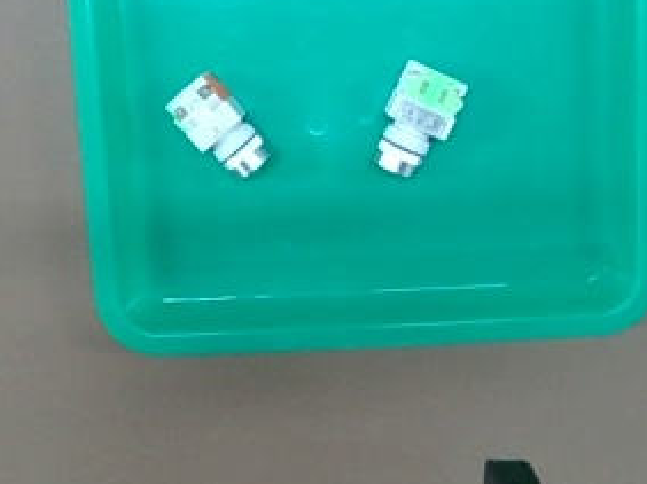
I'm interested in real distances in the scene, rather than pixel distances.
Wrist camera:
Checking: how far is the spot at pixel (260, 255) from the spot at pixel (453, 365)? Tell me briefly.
About 13.8 cm.
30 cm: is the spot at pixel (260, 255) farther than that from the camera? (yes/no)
yes
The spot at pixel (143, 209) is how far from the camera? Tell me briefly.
About 53.7 cm.
